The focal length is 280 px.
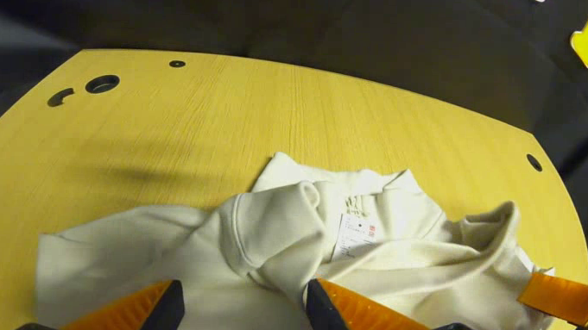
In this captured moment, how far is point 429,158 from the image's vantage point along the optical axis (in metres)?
0.334

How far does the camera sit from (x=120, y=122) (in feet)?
0.853

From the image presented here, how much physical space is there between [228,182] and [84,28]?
0.387 metres

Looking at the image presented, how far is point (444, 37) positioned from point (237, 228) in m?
0.377

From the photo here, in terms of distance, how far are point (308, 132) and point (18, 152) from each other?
1.128 ft

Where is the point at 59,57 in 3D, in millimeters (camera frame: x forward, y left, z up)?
(331, 415, 232)

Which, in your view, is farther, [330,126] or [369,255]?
[330,126]

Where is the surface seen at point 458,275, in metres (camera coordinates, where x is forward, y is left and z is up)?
(0.200, -0.155, -0.110)

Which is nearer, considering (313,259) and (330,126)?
(313,259)

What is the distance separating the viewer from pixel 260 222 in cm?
16.7

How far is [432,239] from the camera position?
235 millimetres

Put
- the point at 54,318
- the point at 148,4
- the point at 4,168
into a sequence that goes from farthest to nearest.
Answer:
the point at 148,4, the point at 4,168, the point at 54,318

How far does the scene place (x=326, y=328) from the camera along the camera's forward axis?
99 mm

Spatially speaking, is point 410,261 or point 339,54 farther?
point 339,54

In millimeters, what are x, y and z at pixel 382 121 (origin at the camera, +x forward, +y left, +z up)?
(359, -121, 65)

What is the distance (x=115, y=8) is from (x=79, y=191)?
30.5 cm

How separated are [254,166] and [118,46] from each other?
1.140 ft

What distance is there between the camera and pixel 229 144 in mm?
272

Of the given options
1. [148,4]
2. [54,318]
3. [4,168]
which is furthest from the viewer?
[148,4]

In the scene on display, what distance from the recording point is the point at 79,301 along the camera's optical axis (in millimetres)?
123

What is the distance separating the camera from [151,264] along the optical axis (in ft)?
0.528

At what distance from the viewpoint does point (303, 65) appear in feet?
1.310

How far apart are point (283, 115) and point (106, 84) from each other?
25.0 cm
